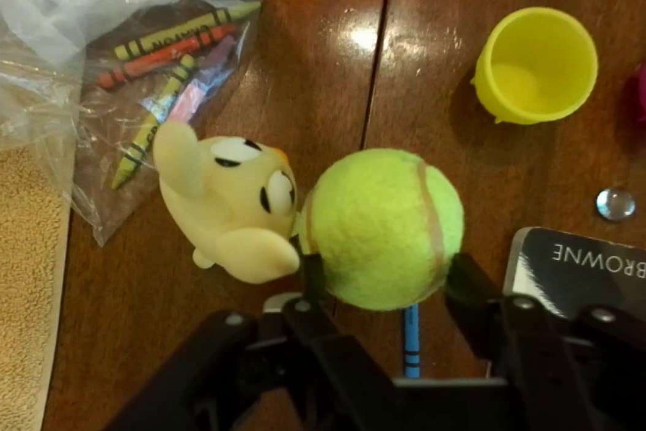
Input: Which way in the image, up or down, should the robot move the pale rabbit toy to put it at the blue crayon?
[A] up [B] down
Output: B
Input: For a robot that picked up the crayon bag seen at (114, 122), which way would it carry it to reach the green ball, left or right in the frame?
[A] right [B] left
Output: A
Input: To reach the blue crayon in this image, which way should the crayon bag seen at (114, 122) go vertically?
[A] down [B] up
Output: A
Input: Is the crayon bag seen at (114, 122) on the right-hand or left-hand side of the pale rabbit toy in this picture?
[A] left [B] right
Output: A
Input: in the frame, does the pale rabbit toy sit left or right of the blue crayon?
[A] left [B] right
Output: A
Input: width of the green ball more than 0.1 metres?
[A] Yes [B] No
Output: B
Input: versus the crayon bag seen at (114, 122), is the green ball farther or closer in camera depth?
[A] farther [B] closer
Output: B
